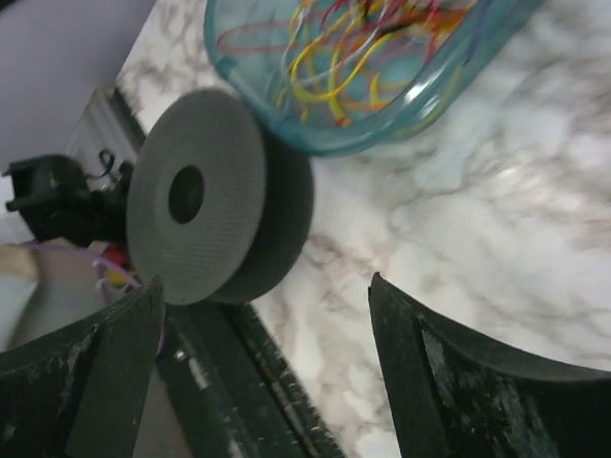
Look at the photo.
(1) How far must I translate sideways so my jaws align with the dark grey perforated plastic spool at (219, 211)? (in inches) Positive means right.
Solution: -2
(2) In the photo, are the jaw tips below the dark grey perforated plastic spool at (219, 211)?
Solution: yes
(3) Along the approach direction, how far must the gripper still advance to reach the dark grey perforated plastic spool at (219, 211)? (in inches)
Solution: 6
